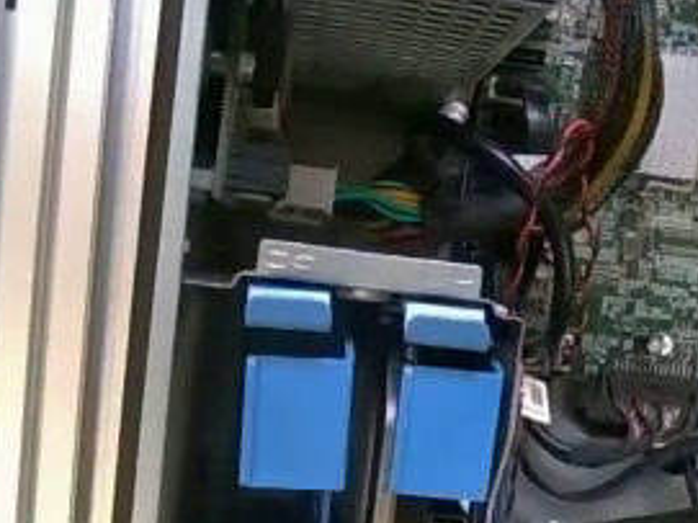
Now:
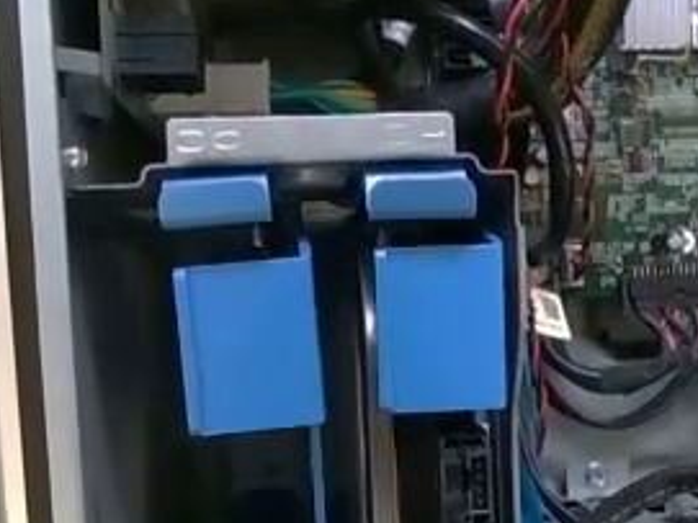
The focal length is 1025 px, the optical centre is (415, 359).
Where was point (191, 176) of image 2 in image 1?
[272, 285]
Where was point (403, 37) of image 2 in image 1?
[450, 154]
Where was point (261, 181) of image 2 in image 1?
[325, 298]
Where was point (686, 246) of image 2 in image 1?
[664, 349]
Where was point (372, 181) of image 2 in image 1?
[411, 311]
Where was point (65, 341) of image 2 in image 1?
[160, 406]
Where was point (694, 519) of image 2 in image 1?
out of view
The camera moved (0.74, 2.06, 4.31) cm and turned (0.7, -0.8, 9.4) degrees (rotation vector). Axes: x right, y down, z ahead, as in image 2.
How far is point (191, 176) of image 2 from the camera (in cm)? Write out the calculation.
In image 1: (272, 285)
Lens distortion: small
Without the rotation = (272, 285) rotated by (-0.7, 0.8, -9.4) degrees = (277, 321)
Shift in y = 321 - 176 = 145 px
Pixels from centre = 321 - 359 = -38 px
Depth = (focal length · move down - pixels from centre · move ahead) / shift = (1025 · 2.06 - (-38) · 4.31) / 145 = (2111.5 - (-163.78)) / 145 = 2275.28 / 145 = 15.7 cm
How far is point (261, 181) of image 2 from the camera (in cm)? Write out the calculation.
In image 1: (325, 298)
Lens distortion: small
Without the rotation = (325, 298) rotated by (-0.7, 0.8, -9.4) degrees = (332, 325)
Shift in y = 325 - 181 = 144 px
Pixels from centre = 325 - 359 = -34 px
Depth = (focal length · move down - pixels from centre · move ahead) / shift = (1025 · 2.06 - (-34) · 4.31) / 144 = (2111.5 - (-146.54)) / 144 = 2258.04 / 144 = 15.7 cm
